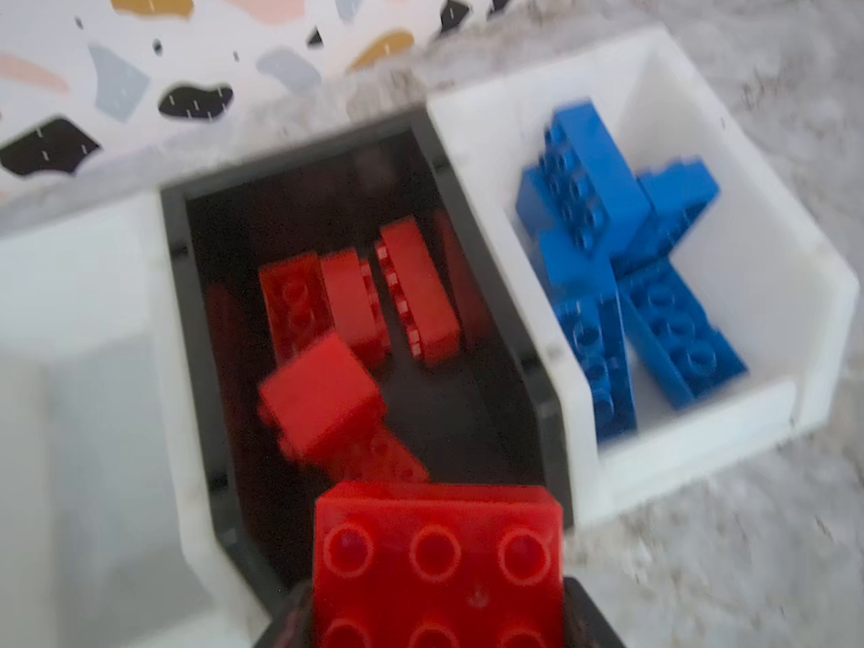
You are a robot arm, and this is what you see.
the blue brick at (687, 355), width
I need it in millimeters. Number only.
36

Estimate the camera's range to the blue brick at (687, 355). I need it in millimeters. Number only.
215

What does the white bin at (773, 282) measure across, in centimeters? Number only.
12.2

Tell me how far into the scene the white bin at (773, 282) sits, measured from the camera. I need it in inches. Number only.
7.5

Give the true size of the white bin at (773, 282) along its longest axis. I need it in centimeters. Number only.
18.6

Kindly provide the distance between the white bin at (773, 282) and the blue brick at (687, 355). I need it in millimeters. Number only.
44

